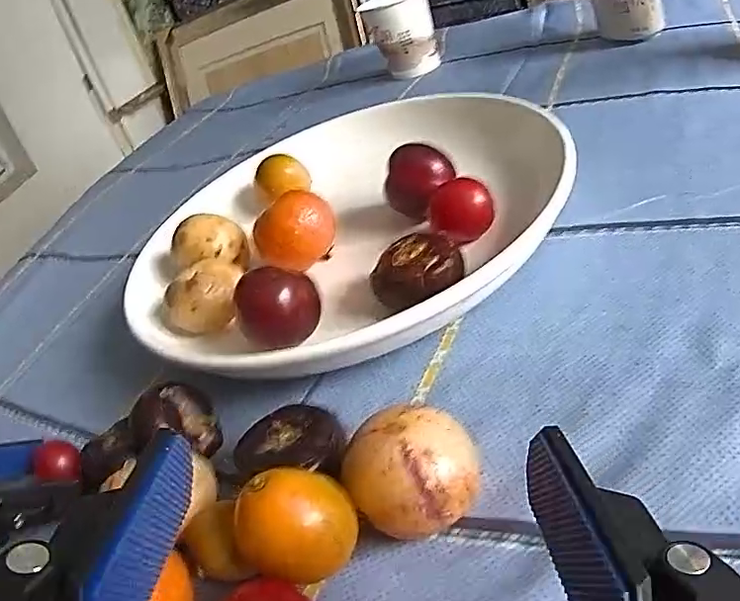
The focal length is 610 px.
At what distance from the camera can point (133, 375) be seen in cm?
33.0

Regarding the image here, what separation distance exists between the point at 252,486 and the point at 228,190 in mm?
283

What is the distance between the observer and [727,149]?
11.57 inches

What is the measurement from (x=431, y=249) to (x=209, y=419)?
120 millimetres

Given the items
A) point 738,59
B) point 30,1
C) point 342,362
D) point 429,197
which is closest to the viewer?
point 342,362

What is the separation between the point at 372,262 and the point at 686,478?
196mm

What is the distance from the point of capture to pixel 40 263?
0.541 m

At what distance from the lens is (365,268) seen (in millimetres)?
314

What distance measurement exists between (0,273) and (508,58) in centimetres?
129.6

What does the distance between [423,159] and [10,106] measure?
4.702 feet

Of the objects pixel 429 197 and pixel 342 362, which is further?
pixel 429 197

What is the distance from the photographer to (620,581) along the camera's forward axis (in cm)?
7.2

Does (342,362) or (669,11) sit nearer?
(342,362)

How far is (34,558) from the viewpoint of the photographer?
2.87 inches

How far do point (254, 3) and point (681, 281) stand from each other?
1.482 metres

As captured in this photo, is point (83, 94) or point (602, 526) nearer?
point (602, 526)

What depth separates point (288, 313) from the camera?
259 millimetres

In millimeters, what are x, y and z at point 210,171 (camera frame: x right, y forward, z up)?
(-156, 573, 126)

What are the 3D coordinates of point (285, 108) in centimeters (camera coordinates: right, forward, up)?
(-9.5, 65.9, 21.6)

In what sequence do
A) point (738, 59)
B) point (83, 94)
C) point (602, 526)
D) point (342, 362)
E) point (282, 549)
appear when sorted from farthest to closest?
point (83, 94) > point (738, 59) > point (342, 362) > point (282, 549) > point (602, 526)

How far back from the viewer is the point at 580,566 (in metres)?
0.086

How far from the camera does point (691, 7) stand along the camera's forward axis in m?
0.490

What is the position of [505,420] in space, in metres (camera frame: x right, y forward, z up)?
(0.049, 0.215, -0.044)
